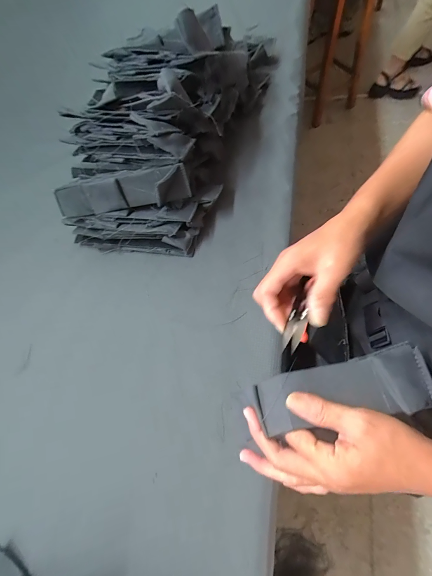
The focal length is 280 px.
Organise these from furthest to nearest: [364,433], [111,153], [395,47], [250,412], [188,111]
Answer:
1. [395,47]
2. [111,153]
3. [188,111]
4. [250,412]
5. [364,433]

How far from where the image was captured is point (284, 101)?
1.732 ft

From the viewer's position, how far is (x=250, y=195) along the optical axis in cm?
45.6

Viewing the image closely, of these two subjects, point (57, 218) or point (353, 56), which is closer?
point (57, 218)

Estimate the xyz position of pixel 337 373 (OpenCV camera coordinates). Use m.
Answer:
(0.105, 0.074, 0.241)

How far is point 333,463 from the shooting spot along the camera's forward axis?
196 mm

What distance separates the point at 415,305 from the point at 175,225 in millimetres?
303

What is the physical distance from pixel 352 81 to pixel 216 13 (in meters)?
1.487

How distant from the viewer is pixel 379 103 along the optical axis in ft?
5.006

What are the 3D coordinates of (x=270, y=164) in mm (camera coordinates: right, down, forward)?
(92, -209, 471)

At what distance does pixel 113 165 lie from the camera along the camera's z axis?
0.427m

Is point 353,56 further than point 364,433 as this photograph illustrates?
Yes

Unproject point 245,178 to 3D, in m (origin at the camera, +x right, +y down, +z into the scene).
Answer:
(0.049, -0.182, 0.463)

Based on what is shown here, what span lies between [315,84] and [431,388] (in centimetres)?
163.3

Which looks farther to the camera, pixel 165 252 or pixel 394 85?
pixel 394 85

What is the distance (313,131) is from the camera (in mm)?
1509

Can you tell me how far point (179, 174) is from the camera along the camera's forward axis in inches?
14.73

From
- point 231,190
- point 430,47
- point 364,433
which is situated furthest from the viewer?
point 430,47

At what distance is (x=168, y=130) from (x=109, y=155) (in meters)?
0.109

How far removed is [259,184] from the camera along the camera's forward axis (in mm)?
461

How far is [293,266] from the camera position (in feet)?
0.819

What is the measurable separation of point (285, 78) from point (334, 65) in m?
1.143

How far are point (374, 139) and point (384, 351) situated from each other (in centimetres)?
165.1
